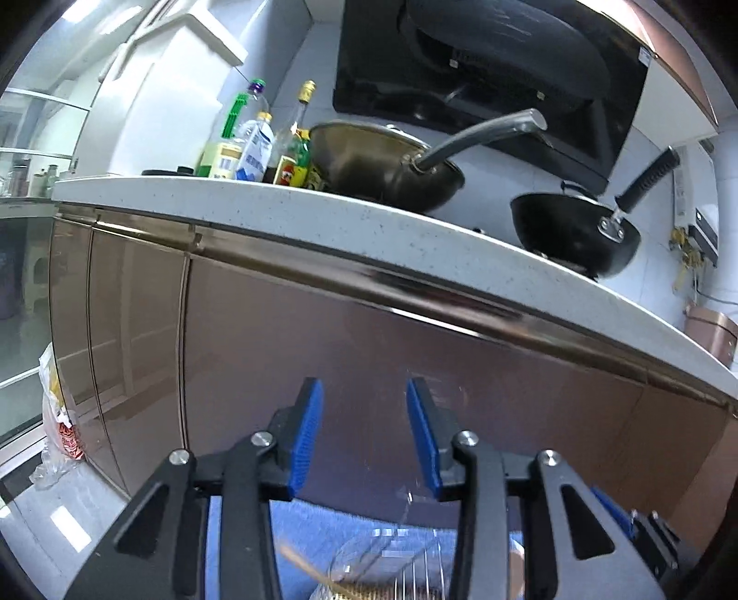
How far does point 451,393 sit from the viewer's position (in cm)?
24.3

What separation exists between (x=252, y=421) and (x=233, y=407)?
0.027m

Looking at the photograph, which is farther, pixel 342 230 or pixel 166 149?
pixel 166 149

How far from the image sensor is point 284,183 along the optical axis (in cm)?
56.8

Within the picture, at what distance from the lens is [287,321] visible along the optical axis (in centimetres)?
25.0

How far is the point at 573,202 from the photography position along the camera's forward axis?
0.359 m

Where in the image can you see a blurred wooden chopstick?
[302,567]

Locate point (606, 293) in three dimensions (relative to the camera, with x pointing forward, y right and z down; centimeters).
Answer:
(19.6, 22.9, -1.6)

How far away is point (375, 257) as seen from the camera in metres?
0.223

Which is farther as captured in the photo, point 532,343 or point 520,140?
point 520,140

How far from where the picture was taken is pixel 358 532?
0.259 m

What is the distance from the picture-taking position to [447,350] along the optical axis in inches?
9.28

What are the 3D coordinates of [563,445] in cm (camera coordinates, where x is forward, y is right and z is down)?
(23.9, 22.9, 15.5)

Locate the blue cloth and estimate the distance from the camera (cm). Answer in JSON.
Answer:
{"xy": [322, 521], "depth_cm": 26.3}

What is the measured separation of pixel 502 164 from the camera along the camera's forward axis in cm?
68.9

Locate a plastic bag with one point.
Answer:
(60, 415)

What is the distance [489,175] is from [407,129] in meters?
0.277

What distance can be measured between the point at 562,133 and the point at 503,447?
2.672 ft

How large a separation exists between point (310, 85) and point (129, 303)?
60.5 centimetres

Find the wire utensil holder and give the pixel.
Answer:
(415, 576)

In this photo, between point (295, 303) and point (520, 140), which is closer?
point (295, 303)
